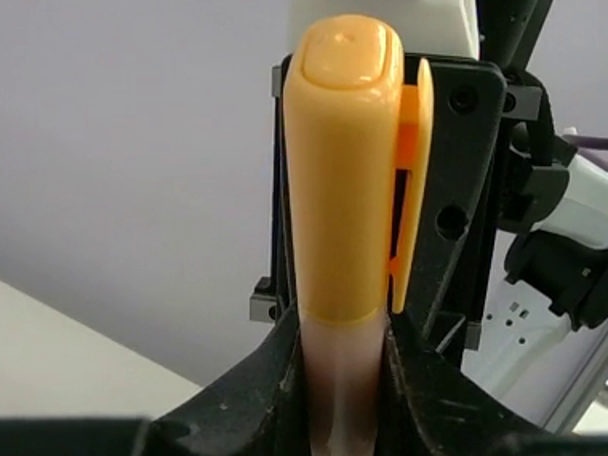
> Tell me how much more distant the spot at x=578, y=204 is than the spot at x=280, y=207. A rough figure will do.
23cm.
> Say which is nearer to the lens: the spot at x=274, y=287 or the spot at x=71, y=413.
The spot at x=274, y=287.
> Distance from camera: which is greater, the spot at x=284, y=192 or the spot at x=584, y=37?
The spot at x=584, y=37.
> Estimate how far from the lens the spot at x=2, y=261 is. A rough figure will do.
86cm.
